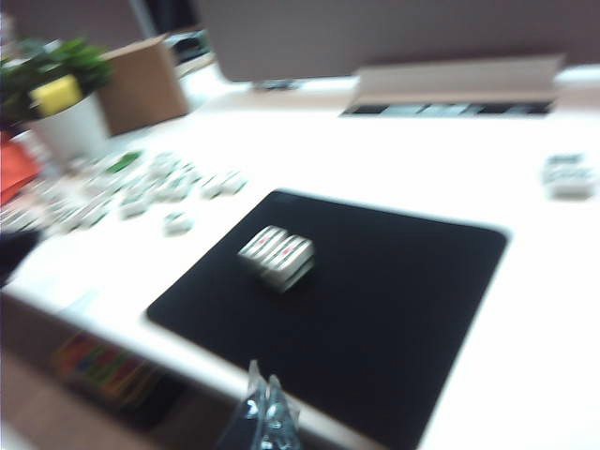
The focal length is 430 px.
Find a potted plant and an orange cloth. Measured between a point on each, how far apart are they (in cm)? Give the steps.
Potted plant: at (76, 131), depth ~ 88.6 cm
Orange cloth: at (17, 166), depth ~ 89.3 cm
Offset in the image plane ~ 14.6 cm
Depth offset = 89.3 - 88.6 = 0.7 cm
Total distance = sqrt(offset in the image plane**2 + depth offset**2) = sqrt(14.6**2 + 0.7**2) = 14.6 cm
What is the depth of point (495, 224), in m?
0.51
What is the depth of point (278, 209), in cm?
64.4
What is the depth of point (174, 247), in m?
0.64
